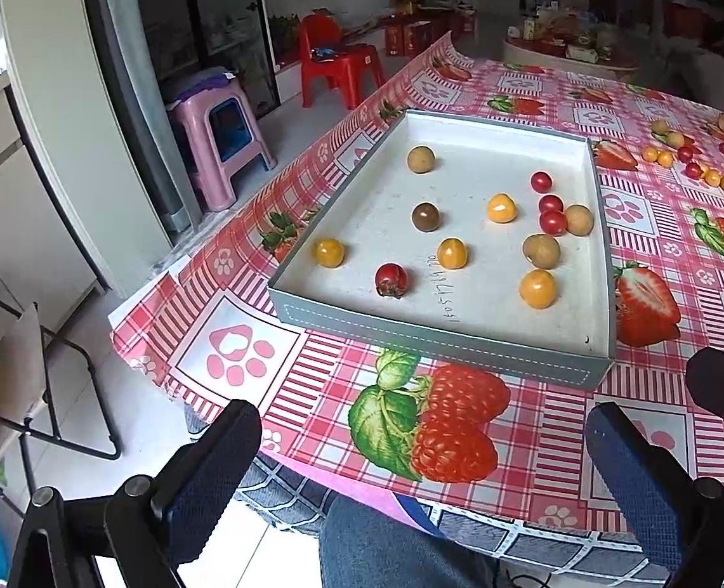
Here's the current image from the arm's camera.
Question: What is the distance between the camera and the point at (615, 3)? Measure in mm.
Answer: 3349 millimeters or so.

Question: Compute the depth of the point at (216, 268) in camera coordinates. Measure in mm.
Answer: Looks like 254 millimeters.

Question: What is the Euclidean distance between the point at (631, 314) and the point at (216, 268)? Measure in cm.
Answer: Close to 29.0 centimeters.

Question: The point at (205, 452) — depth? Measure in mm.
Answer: Around 80 millimeters.

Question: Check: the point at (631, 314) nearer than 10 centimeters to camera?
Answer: No

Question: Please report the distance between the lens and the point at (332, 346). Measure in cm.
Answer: 24.6 centimeters from the camera.

